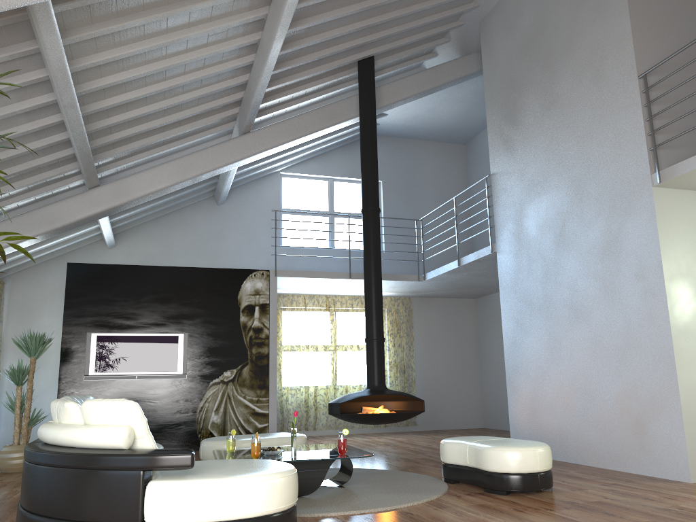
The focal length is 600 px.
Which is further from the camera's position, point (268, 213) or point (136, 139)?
point (268, 213)

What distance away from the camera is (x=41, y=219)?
271 inches

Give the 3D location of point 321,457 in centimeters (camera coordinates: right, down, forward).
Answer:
(-20, 148, 454)

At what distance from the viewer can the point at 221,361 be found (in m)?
8.72

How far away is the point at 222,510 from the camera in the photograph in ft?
10.0

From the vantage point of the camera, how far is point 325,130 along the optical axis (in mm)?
8341

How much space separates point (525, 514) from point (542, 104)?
477 cm

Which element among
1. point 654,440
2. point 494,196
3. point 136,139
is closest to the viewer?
point 654,440

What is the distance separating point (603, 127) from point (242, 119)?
421cm

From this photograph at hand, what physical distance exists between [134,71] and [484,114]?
24.3ft

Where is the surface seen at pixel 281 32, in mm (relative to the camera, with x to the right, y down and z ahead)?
(-624, -2153, 5675)

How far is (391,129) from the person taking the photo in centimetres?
1190

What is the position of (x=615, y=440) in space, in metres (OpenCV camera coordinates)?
(2.51, 1.68, 5.65)

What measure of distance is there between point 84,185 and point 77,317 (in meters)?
1.85

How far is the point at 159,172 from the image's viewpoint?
7403mm

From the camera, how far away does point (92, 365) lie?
26.8 feet

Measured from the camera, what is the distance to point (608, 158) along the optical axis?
5.89m

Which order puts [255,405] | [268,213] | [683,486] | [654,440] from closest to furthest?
[683,486], [654,440], [255,405], [268,213]

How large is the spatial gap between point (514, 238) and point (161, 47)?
14.8 feet

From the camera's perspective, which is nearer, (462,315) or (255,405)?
(255,405)

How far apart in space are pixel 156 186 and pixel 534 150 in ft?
14.9

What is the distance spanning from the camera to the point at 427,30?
822cm
